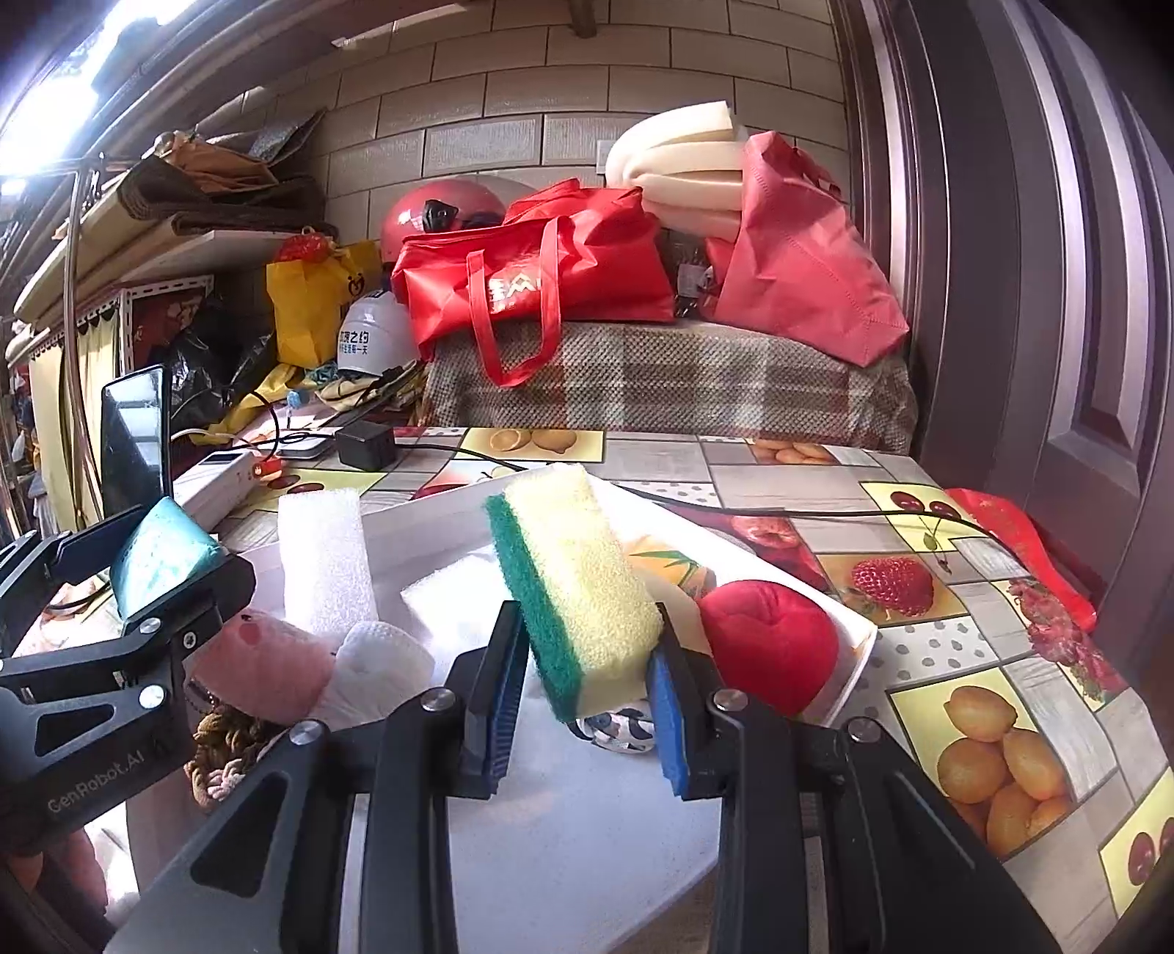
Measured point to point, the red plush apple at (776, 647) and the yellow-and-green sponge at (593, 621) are 10.1 cm apart.
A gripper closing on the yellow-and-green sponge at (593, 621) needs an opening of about 2.8 cm.
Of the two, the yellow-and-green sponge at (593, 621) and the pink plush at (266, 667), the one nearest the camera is the yellow-and-green sponge.
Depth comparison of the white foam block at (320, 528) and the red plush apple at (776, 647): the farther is the white foam block.
